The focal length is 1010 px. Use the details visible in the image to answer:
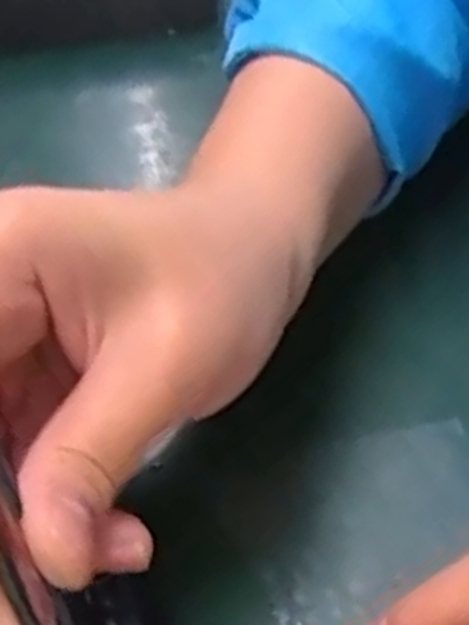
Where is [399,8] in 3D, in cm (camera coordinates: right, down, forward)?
(4.9, -9.1, 31.4)

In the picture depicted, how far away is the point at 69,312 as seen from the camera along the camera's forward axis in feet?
0.65

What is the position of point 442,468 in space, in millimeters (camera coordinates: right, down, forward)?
(54, 41, 267)

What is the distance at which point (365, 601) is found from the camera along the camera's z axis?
0.777ft

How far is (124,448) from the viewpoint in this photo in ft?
0.63

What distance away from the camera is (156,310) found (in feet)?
0.66

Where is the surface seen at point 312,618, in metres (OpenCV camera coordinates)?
(0.018, 0.071, 0.234)

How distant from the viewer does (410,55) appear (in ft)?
1.01

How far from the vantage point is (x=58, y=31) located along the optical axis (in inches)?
17.88

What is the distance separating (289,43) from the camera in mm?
305

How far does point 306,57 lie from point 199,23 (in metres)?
0.17

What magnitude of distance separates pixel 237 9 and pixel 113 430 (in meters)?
0.22

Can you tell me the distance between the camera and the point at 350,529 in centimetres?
25.3

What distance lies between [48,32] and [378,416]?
263mm

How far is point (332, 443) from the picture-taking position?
27.2 centimetres
